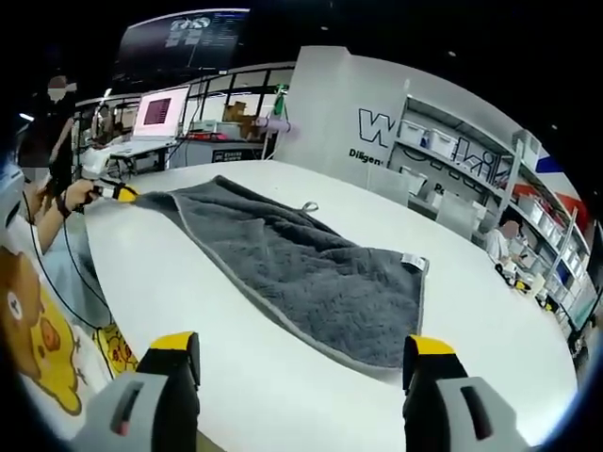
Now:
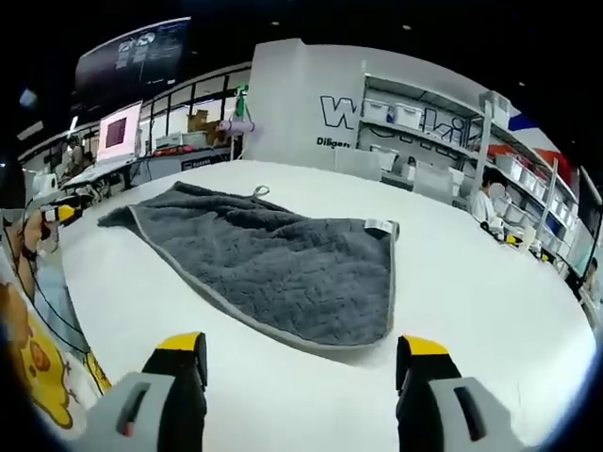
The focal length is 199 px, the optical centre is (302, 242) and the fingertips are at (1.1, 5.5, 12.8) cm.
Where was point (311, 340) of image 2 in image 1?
[358, 360]
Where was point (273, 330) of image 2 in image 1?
[328, 348]
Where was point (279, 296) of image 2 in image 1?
[331, 317]
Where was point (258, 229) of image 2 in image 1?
[308, 246]
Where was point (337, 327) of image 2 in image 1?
[378, 350]
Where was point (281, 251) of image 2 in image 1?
[331, 273]
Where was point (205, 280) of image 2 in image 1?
[265, 294]
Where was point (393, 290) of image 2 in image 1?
[420, 323]
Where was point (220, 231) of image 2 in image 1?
[270, 241]
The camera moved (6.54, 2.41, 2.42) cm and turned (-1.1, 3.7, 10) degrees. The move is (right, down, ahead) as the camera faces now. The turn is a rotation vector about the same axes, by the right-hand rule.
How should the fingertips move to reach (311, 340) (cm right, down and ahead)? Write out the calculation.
In image 1: (358, 360)
Lens distortion: too large to triangulate
Estimated depth ~ 17.4 cm
Right of the camera ~ 0.8 cm
Down from the camera ~ 9.4 cm
Offset = (right, down, depth) - fingertips = (0.8, 9.4, 17.4) - (1.1, 5.5, 12.8) = (-0.3, 3.9, 4.6) cm
Between the fingers? no
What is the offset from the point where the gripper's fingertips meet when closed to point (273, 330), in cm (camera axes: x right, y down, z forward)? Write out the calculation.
In image 1: (328, 348)
Lens distortion: too large to triangulate
Estimated depth ~ 18.4 cm
Right of the camera ~ -2.9 cm
Down from the camera ~ 8.8 cm
Offset = (right, down, depth) - fingertips = (-2.9, 8.8, 18.4) - (1.1, 5.5, 12.8) = (-4.0, 3.3, 5.6) cm
Between the fingers? no
